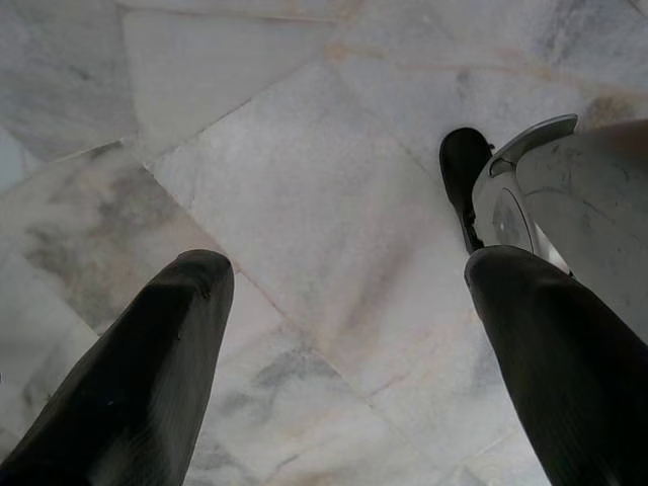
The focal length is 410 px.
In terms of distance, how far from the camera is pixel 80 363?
6.1cm

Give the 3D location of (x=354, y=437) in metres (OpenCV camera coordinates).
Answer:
(0.041, 0.323, 0.692)

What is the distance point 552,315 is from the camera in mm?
69

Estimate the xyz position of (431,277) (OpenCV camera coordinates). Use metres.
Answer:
(0.152, 0.048, 0.616)

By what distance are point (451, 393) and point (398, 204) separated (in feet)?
1.02

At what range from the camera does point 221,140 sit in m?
0.61

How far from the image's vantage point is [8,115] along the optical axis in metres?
0.66

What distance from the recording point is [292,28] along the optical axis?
22.20 inches

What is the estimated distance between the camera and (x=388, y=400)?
2.191 ft

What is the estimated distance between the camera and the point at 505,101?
0.55 metres

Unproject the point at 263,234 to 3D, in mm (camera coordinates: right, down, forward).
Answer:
(-103, -18, 635)

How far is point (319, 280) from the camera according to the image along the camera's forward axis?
25.20 inches

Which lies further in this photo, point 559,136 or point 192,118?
point 192,118

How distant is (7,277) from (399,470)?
774mm

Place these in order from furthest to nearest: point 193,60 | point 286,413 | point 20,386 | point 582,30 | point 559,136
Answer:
point 20,386, point 286,413, point 193,60, point 582,30, point 559,136

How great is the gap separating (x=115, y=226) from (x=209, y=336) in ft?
2.22

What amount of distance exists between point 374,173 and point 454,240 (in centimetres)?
15.2

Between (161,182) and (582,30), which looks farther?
(161,182)

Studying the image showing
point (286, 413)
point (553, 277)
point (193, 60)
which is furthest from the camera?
point (286, 413)

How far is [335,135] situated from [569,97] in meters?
0.32

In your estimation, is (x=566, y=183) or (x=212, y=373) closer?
(x=212, y=373)

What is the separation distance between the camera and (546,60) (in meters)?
0.54

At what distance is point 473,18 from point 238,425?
0.73m
